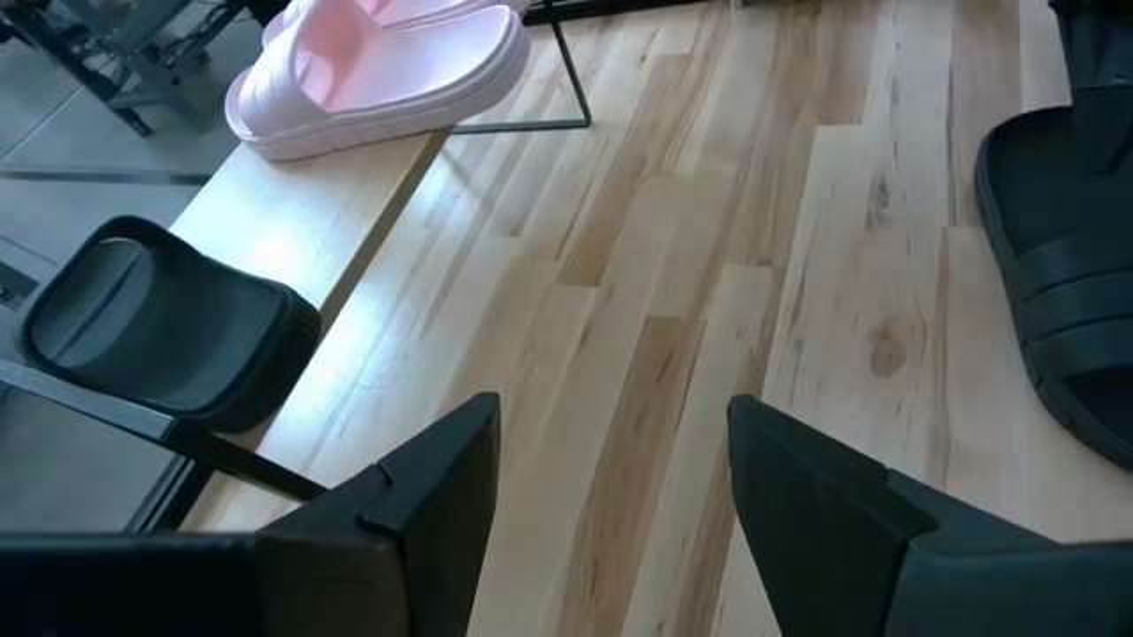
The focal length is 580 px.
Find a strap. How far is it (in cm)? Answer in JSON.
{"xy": [1091, 299], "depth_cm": 26.8}
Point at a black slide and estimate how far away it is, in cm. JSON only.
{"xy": [1055, 161], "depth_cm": 33.1}
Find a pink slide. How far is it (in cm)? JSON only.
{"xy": [351, 82], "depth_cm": 37.5}
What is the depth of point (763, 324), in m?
0.38
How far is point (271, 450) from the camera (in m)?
0.46
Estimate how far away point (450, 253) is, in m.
0.52
